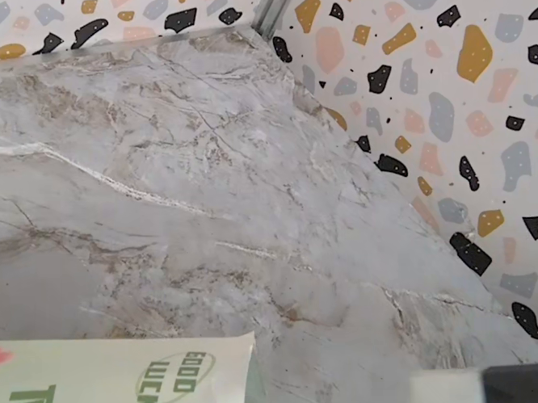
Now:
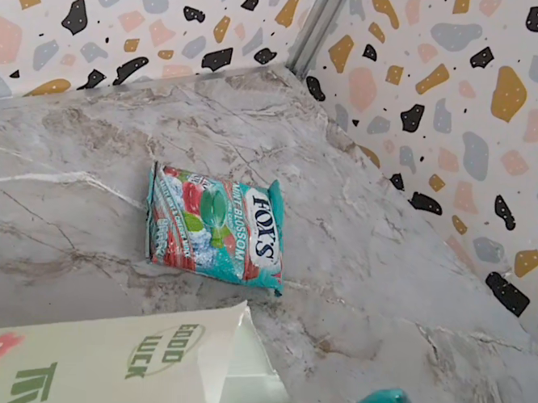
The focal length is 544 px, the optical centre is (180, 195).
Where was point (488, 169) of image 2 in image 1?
[453, 130]
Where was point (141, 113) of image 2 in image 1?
[101, 79]
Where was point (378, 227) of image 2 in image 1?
[345, 191]
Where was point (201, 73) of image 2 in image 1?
[164, 35]
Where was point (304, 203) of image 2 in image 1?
[271, 169]
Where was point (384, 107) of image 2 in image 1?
[351, 68]
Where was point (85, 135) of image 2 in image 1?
[41, 103]
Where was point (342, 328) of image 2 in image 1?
[309, 295]
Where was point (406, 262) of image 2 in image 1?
[373, 225]
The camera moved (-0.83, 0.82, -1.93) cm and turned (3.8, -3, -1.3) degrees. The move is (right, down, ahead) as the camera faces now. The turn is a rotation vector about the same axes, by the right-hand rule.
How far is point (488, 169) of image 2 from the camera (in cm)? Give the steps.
In image 1: (453, 130)
Lens distortion: small
With the camera's turn undone = (453, 130) rotated by (-3.8, 3, 1.3) degrees = (489, 172)
Parallax in y = 172 - 169 = 3 px, too small to triangulate
Depth by eye ≈ 70.8 cm
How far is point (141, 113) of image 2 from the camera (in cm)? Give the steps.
In image 1: (101, 79)
Lens distortion: small, but non-square pixels can throw off triangulation
Depth by eye ≈ 67.6 cm
